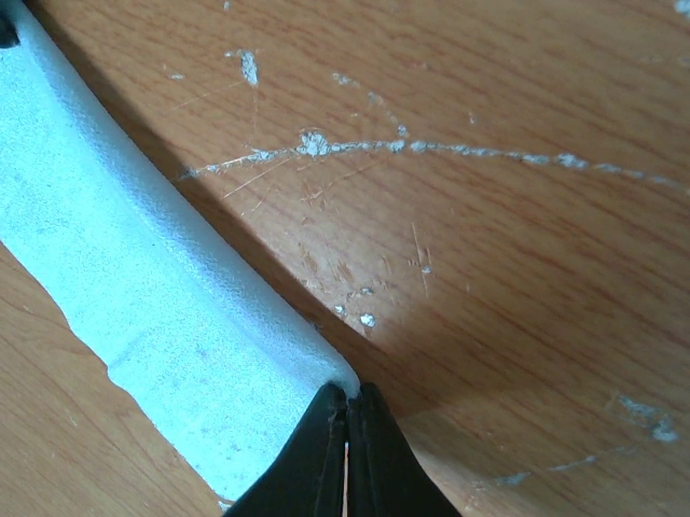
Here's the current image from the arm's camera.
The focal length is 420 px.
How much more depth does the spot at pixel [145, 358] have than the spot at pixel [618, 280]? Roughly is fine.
5 cm
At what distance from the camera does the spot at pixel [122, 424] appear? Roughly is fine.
13 cm
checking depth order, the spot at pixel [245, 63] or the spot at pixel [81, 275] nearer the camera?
The spot at pixel [245, 63]
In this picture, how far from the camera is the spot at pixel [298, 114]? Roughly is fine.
8 cm
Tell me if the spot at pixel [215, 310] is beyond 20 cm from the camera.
No
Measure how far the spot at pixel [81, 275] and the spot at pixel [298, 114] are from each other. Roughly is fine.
8 cm
